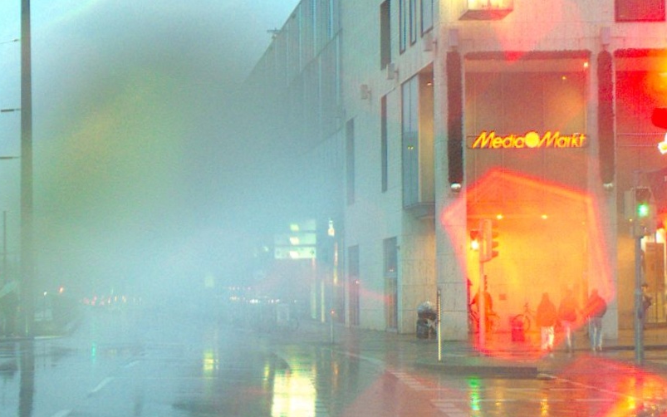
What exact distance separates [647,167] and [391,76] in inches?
1618

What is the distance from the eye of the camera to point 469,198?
49600 millimetres

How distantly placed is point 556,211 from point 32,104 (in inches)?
763

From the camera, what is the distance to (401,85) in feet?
171

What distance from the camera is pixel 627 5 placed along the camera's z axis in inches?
445

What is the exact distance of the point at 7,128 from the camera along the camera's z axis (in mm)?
38922

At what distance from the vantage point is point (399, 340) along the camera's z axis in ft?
186

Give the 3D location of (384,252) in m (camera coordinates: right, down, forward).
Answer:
(2.05, 1.71, 55.02)

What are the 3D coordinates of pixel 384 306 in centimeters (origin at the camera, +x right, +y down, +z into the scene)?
(204, 378, 5483)

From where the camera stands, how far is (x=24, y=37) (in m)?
45.3

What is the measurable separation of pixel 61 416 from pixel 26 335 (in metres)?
30.2

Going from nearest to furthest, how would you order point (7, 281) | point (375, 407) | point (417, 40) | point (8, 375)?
1. point (7, 281)
2. point (8, 375)
3. point (417, 40)
4. point (375, 407)

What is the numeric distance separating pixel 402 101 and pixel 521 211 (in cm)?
613

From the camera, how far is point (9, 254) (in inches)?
1536

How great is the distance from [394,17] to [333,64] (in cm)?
446

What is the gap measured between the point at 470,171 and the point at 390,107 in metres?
8.26

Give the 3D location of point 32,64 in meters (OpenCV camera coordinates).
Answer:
(-10.25, -4.71, 45.30)

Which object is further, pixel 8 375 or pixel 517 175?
pixel 517 175

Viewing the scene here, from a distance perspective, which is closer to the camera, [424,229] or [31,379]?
[31,379]

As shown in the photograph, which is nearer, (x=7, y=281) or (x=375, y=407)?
(x=7, y=281)

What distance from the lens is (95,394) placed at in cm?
1876

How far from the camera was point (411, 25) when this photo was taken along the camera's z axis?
50.8m

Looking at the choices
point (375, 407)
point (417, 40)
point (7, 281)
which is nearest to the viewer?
point (7, 281)
